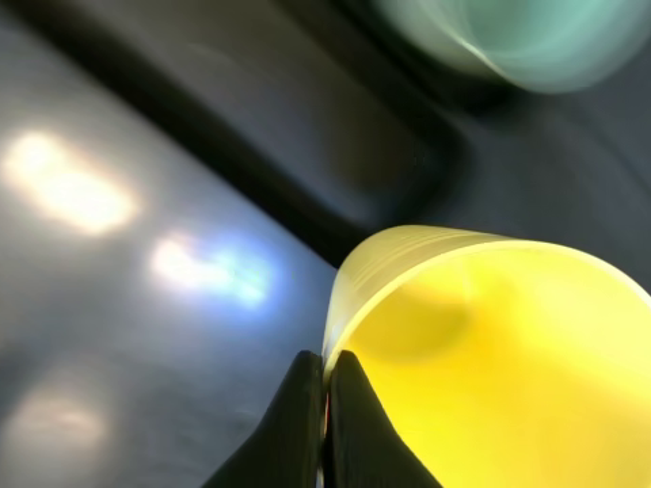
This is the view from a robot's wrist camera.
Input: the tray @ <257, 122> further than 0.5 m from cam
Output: no
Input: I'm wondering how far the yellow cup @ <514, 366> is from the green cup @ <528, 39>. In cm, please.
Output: The segment joining the green cup @ <528, 39> and the yellow cup @ <514, 366> has a length of 18.3 cm.
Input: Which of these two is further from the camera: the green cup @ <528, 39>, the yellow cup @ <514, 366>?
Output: Of the pair the green cup @ <528, 39> and the yellow cup @ <514, 366>, the one farther out is the green cup.
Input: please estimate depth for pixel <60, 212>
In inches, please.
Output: The estimated depth of pixel <60, 212> from the camera is 8.7 in.
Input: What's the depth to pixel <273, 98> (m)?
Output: From the lens, pixel <273, 98> is about 0.225 m away.
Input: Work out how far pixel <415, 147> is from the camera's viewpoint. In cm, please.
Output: Pixel <415, 147> has a depth from the camera of 24.7 cm.
